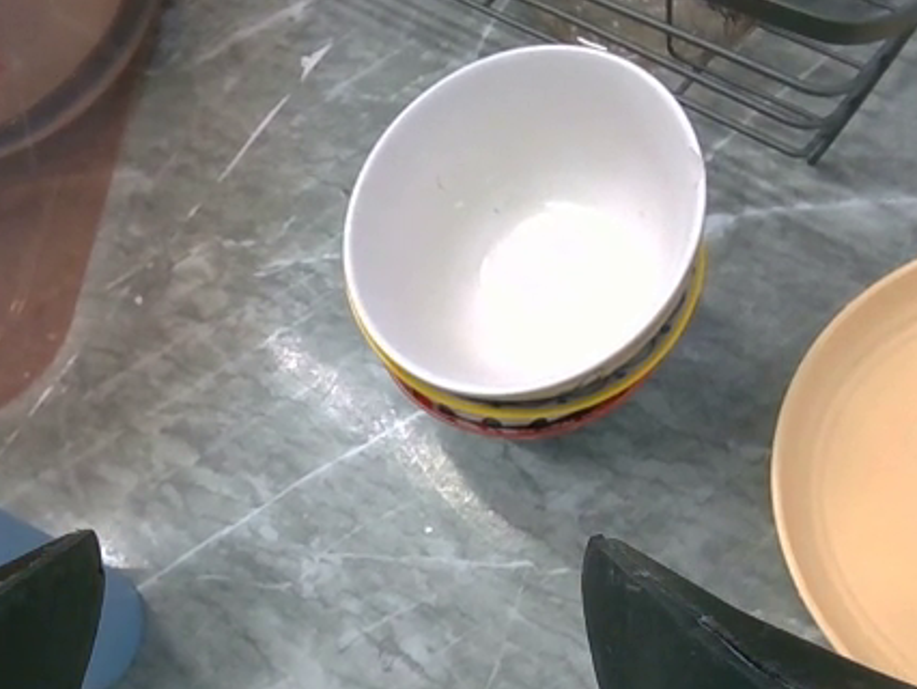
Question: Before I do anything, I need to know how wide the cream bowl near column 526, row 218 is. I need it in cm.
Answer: 11.6 cm

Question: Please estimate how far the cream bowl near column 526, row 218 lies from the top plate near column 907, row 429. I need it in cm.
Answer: 16.5 cm

